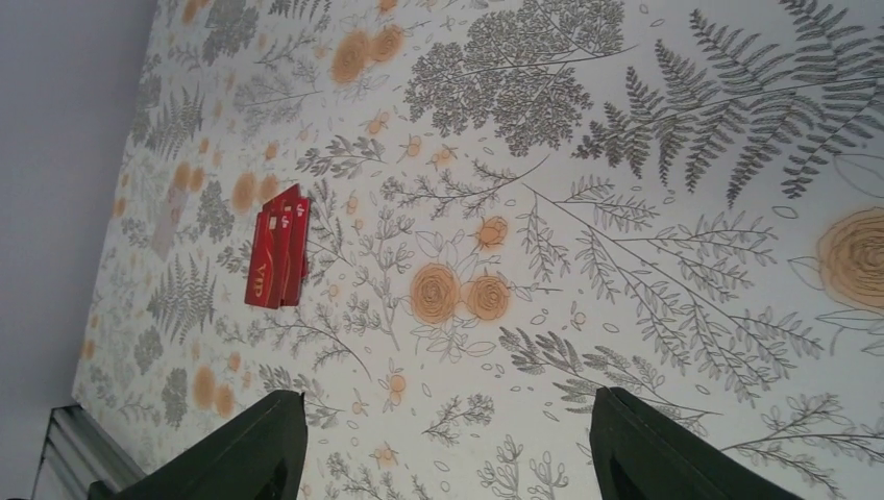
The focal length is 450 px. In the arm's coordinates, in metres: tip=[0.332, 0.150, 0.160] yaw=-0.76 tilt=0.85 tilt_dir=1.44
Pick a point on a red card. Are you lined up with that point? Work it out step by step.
Red card: at (262, 283)
Going straight down, the gripper lands at: (630, 376)
Error right in the picture ≈ -0.304 m
Error up in the picture ≈ 0.070 m
Picture right, in the arm's axes = (cos(yaw), sin(yaw)) = (cos(-0.76), sin(-0.76)) = (0.725, -0.689)
Picture up, in the arm's axes = (-sin(yaw), cos(yaw)) = (0.689, 0.725)
Move = error right × picture right + error up × picture up = -0.304 × (0.725, -0.689) + 0.070 × (0.689, 0.725) = (-0.172, 0.260) m
Goal = tip + move = (0.332, 0.150) + (-0.172, 0.260) = (0.160, 0.410) m
Distance to move = √((-0.172)² + 0.260²) = 0.312 m
Lined up (within 0.02 m)? 0.312 ≥ 0.02, so no
